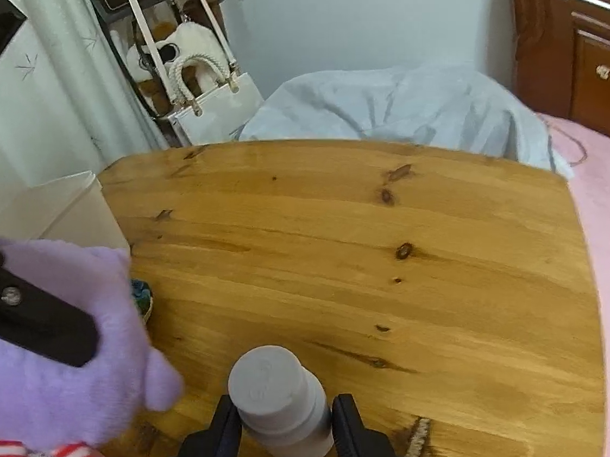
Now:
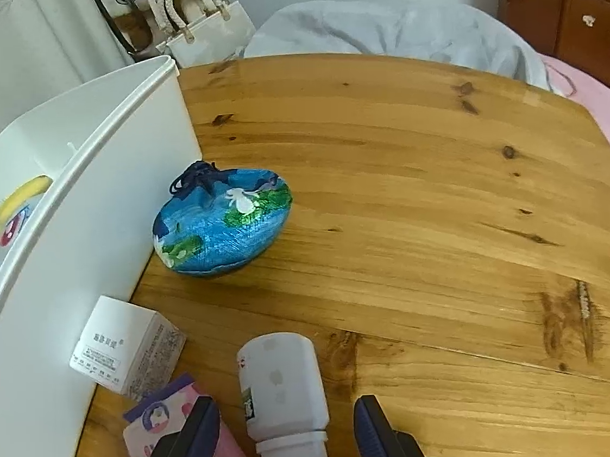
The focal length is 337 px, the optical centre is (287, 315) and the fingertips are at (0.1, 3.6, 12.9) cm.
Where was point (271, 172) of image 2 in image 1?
[145, 282]
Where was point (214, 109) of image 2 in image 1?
[164, 203]
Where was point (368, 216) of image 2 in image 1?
[213, 328]
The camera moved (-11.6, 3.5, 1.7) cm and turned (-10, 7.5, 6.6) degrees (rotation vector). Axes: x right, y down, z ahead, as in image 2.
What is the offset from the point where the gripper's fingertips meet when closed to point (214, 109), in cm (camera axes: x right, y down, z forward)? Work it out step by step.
In image 1: (164, 203)
Lens distortion: large, but it mostly cancels out here
With the camera's turn undone = (164, 203) rotated by (10, -7.5, -6.6) degrees = (81, 143)
Parallax in x = 81 - 214 = -133 px
Pixels from centre = 81 - 287 = -206 px
Depth = (focal length * move right - pixels from centre * move ahead) / parallax = (337 * (-11.6) - (-206) * 1.7) / (-133) = (-3909.2 - (-350.2)) / (-133) = -3559 / (-133) = 26.8 cm
Right of the camera ~ -6.9 cm
Down from the camera ~ -19.3 cm
From the fingertips = (right, down, depth) - fingertips = (-6.9, -19.3, 26.8) - (0.1, 3.6, 12.9) = (-7.0, -22.9, 13.9) cm
Is that point where the fingertips would close? no
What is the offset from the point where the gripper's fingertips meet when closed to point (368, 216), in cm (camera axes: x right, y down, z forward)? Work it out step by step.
In image 1: (213, 328)
Lens distortion: small
With the camera's turn undone = (213, 328) rotated by (10, -7.5, -6.6) degrees = (163, 280)
Parallax in x = 163 - 368 = -205 px
Pixels from centre = 163 - 287 = -124 px
Depth = (focal length * move right - pixels from centre * move ahead) / parallax = (337 * (-11.6) - (-124) * 1.7) / (-205) = (-3909.2 - (-210.8)) / (-205) = -3698.4 / (-205) = 18.0 cm
Right of the camera ~ 4.5 cm
Down from the camera ~ -5.6 cm
From the fingertips = (right, down, depth) - fingertips = (4.5, -5.6, 18.0) - (0.1, 3.6, 12.9) = (4.4, -9.2, 5.1) cm
Is that point where the fingertips would close? no
